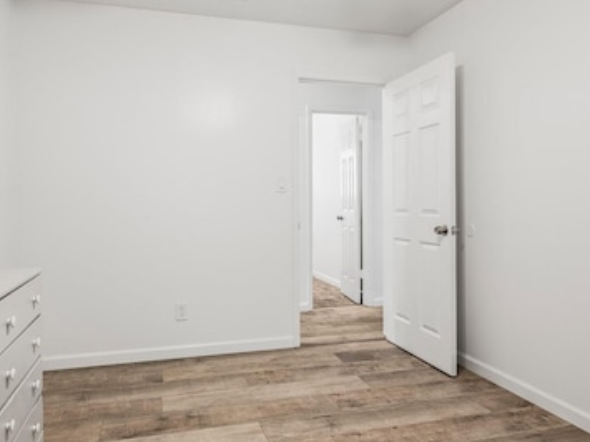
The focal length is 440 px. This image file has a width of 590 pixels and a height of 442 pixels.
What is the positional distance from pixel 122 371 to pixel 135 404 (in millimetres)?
548

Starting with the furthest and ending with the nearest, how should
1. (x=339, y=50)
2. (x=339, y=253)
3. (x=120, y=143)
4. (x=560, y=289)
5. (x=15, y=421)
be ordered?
(x=339, y=253), (x=339, y=50), (x=120, y=143), (x=560, y=289), (x=15, y=421)

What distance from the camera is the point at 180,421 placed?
236cm

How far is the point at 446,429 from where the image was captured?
2.39 meters

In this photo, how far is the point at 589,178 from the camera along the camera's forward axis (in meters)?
2.37

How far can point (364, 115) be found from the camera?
5.02m

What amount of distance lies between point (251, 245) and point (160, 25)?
1.76 metres

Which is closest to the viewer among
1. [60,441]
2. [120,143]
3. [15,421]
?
[15,421]

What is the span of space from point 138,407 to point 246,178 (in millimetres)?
1705

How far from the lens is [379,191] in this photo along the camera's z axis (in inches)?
198

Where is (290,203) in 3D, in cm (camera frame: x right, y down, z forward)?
(-5, -15, 347)

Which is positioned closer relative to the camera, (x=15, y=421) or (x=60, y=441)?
(x=15, y=421)

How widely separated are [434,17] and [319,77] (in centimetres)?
96

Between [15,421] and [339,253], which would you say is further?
[339,253]

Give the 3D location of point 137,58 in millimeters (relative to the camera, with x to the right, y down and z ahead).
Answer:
(-1149, -1175, 3048)

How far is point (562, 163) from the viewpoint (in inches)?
98.7

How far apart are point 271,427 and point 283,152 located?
1.94m

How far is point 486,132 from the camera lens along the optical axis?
9.88ft

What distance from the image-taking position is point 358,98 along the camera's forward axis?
193 inches

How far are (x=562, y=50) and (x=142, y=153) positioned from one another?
265cm

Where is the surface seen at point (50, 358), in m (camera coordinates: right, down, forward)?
(-1.69, 0.94, 2.97)

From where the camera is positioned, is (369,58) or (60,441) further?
(369,58)

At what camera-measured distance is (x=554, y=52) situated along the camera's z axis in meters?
2.52
